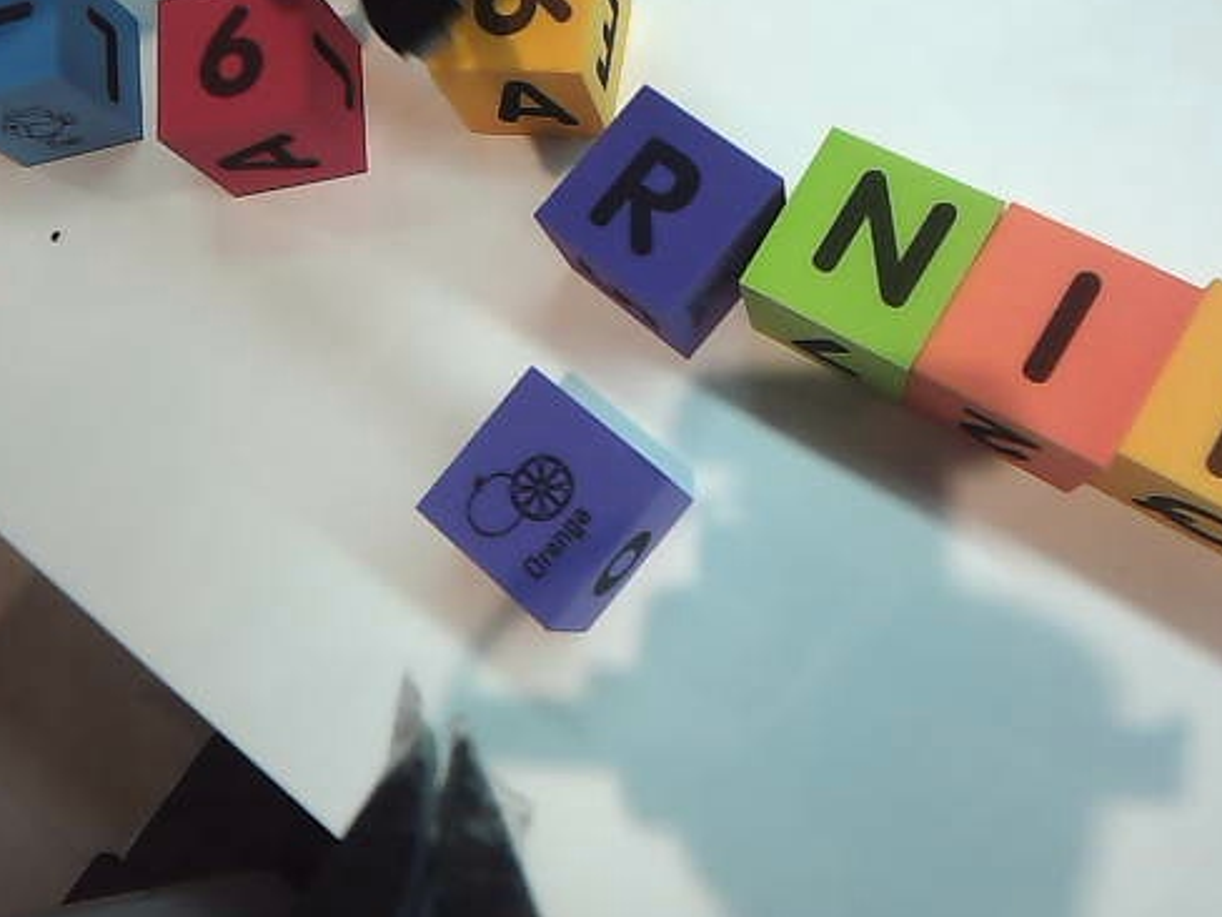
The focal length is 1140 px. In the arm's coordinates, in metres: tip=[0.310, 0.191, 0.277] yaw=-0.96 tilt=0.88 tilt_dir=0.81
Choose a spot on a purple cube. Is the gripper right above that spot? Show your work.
Purple cube: at (662, 214)
Spot straight below the gripper: (722, 713)
Error right in the picture: about -0.008 m
Error up in the picture: about 0.135 m
Picture right, in the arm's axes = (cos(yaw), sin(yaw)) = (cos(-0.96), sin(-0.96)) = (0.574, -0.819)
Picture up, in the arm's axes = (-sin(yaw), cos(yaw)) = (0.819, 0.574)
Move = error right * picture right + error up * picture up = -0.008 * (0.574, -0.819) + 0.135 * (0.819, 0.574) = (0.106, 0.084) m
Target = tip + move = (0.310, 0.191) + (0.106, 0.084) = (0.416, 0.275) m
Distance to move = sqrt(0.106^2 + 0.084^2) = 0.135 m
Lined up (within 0.02 m)? 0.135 >= 0.02, so no
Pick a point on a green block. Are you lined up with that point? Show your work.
Green block: at (872, 244)
Spot straight below the gripper: (722, 713)
Error right in the picture: about 0.049 m
Error up in the picture: about 0.122 m
Picture right, in the arm's axes = (cos(yaw), sin(yaw)) = (cos(-0.96), sin(-0.96)) = (0.574, -0.819)
Picture up, in the arm's axes = (-sin(yaw), cos(yaw)) = (0.819, 0.574)
Move = error right * picture right + error up * picture up = 0.049 * (0.574, -0.819) + 0.122 * (0.819, 0.574) = (0.128, 0.030) m
Target = tip + move = (0.310, 0.191) + (0.128, 0.030) = (0.438, 0.221) m
Distance to move = sqrt(0.128^2 + 0.030^2) = 0.131 m
Lined up (within 0.02 m)? 0.131 >= 0.02, so no
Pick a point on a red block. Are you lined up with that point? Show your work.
Red block: at (261, 68)
Spot straight below the gripper: (722, 713)
Error right in the picture: about -0.138 m
Error up in the picture: about 0.195 m
Picture right, in the arm's axes = (cos(yaw), sin(yaw)) = (cos(-0.96), sin(-0.96)) = (0.574, -0.819)
Picture up, in the arm's axes = (-sin(yaw), cos(yaw)) = (0.819, 0.574)
Move = error right * picture right + error up * picture up = -0.138 * (0.574, -0.819) + 0.195 * (0.819, 0.574) = (0.080, 0.225) m
Target = tip + move = (0.310, 0.191) + (0.080, 0.225) = (0.390, 0.416) m
Distance to move = sqrt(0.080^2 + 0.225^2) = 0.239 m
Lined up (within 0.02 m)? 0.239 >= 0.02, so no
